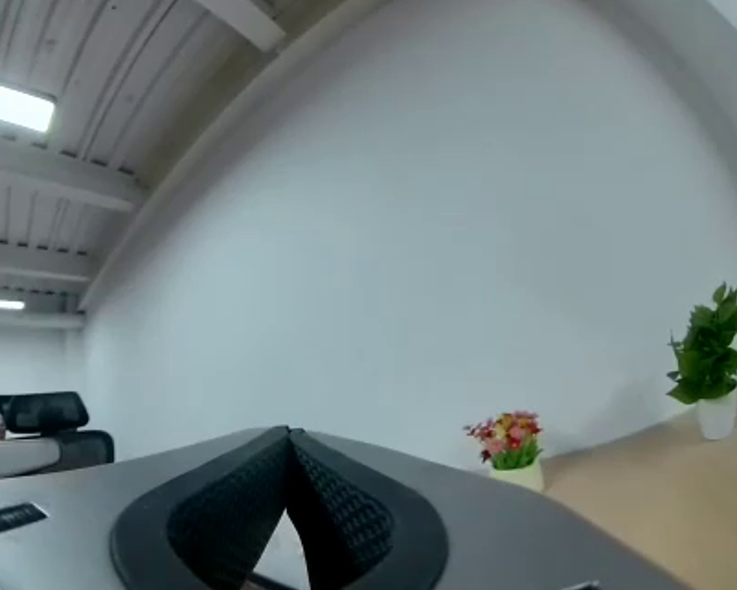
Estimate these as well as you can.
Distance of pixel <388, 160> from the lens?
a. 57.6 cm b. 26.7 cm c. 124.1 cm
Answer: c
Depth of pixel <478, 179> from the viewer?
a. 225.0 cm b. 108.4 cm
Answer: b
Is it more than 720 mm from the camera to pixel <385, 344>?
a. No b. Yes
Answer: b
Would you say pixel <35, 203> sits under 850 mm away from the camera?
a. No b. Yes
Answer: a
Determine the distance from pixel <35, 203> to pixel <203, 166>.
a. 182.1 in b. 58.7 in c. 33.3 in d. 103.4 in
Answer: d
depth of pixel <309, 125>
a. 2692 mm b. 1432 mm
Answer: b
